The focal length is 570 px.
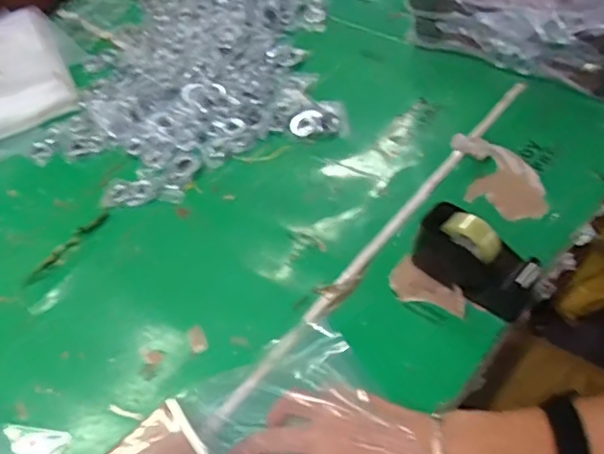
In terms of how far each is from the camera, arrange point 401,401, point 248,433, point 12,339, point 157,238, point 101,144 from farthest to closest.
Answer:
point 101,144
point 157,238
point 12,339
point 401,401
point 248,433

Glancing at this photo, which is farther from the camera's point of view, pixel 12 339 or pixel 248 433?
pixel 12 339

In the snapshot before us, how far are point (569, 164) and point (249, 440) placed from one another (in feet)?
1.49

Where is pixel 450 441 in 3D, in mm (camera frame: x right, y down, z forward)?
(106, 152, 407)

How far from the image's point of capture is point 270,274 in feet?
1.96

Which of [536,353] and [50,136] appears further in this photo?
[536,353]

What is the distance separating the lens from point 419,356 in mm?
522

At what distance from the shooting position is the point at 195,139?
71.0 cm

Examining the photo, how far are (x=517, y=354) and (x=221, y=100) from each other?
0.58 m

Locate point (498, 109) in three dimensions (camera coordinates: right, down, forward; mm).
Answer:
(237, -142, 689)

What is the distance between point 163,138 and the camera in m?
0.71

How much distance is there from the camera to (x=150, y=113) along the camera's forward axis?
2.389ft

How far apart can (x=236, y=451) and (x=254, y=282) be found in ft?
0.61

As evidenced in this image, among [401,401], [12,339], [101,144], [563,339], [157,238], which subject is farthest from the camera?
[563,339]

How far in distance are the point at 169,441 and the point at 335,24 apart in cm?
60.8

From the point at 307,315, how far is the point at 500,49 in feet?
1.37

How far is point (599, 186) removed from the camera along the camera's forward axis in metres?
0.61

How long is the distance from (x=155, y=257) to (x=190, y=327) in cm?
9.8

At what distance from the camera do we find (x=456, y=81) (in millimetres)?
756

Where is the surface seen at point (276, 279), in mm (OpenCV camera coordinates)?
(-26, 54, 589)

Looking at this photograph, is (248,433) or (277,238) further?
(277,238)

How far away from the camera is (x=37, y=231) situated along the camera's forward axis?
0.67 meters

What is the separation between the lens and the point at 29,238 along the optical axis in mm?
667
